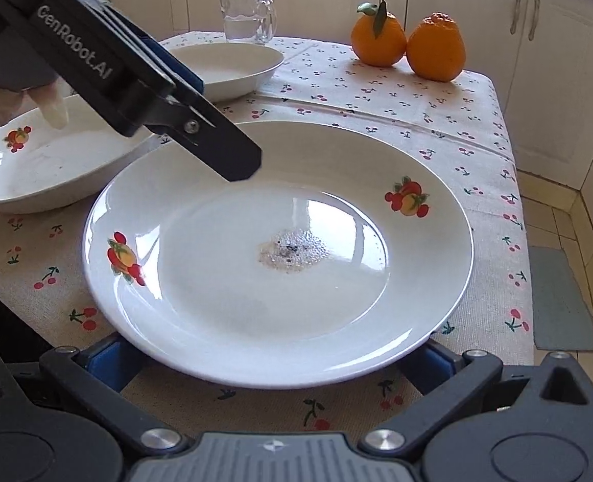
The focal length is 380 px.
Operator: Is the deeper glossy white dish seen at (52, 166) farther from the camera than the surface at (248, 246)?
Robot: Yes.
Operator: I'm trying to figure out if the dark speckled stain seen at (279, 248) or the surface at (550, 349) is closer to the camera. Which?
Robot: dark speckled stain seen at (279, 248)
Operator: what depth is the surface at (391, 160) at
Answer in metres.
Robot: 0.216
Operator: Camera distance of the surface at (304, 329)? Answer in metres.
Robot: 0.144
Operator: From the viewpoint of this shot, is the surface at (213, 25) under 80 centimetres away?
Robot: No.
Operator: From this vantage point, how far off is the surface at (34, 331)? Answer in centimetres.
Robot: 14.8
